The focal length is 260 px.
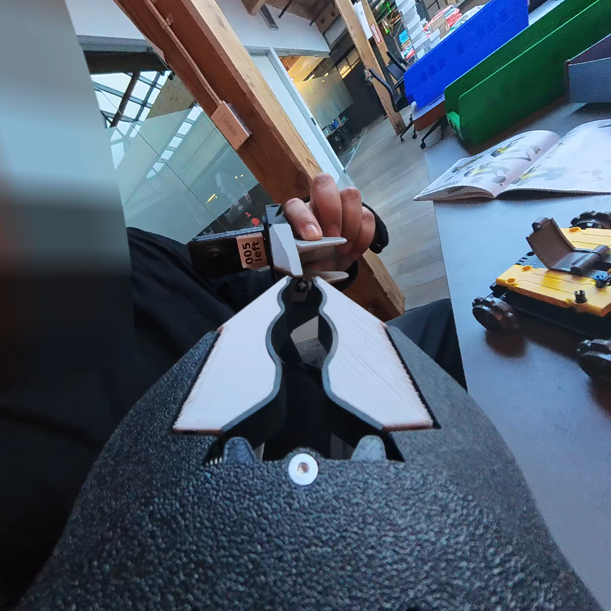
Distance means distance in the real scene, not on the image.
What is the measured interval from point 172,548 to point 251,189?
366.2 cm

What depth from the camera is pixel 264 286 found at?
45.6cm

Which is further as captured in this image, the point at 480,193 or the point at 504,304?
the point at 480,193

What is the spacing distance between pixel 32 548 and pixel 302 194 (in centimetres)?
100.9

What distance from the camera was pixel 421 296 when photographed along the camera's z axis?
4.352 ft

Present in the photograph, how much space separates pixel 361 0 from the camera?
163.19 inches

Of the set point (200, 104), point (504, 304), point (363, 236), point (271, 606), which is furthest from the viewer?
point (200, 104)

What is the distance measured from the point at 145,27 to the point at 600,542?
128.9cm

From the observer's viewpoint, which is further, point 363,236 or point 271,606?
point 363,236

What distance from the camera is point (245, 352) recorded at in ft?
0.281

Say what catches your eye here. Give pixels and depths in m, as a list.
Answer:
- open booklet (529, 165): 0.372 m
- wooden post (257, 132): 0.870 m
- grey table (529, 413): 0.178 m

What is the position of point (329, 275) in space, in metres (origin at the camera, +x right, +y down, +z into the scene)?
(0.020, -0.025, 0.211)

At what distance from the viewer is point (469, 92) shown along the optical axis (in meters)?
0.471

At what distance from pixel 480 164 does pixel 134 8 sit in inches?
41.01

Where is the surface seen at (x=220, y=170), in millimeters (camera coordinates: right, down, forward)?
(-1033, -1629, 3098)

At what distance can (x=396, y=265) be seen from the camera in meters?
1.673

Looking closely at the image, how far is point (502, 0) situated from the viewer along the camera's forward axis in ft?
1.963

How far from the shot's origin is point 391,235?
6.679 ft
